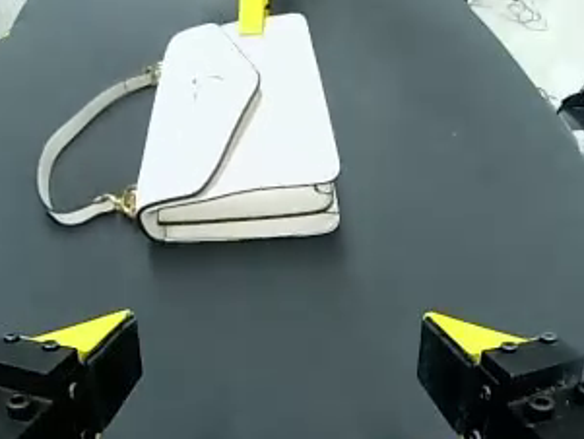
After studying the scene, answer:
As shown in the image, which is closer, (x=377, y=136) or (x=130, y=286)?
(x=130, y=286)

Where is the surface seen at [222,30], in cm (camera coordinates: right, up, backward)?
(-6.3, 17.0, -33.9)

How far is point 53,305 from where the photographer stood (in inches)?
10.30

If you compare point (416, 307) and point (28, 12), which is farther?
point (28, 12)

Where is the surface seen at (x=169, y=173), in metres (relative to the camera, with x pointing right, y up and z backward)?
(-0.079, 0.029, -0.256)

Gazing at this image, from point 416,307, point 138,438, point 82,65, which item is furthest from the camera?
point 82,65

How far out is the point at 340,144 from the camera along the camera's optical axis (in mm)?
338

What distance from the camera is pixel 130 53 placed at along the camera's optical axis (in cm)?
42.3

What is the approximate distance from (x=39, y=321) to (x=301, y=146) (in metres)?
0.227

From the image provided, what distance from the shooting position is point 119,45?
434mm

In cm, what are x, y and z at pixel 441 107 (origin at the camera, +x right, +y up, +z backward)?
(14.3, 10.3, -36.1)

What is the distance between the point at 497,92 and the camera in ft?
1.226

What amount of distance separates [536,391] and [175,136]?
10.26 inches

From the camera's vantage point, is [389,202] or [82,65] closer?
[389,202]

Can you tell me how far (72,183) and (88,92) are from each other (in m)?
0.128

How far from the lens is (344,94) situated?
1.221 ft

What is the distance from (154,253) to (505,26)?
2.215m

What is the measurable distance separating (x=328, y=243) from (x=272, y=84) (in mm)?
124

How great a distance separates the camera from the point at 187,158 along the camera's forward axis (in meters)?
0.260

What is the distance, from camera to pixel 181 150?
10.44 inches

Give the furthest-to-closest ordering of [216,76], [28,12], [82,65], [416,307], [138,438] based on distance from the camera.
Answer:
[28,12], [82,65], [216,76], [416,307], [138,438]

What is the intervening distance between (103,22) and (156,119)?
0.307m

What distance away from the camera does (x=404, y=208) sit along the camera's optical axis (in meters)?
0.303
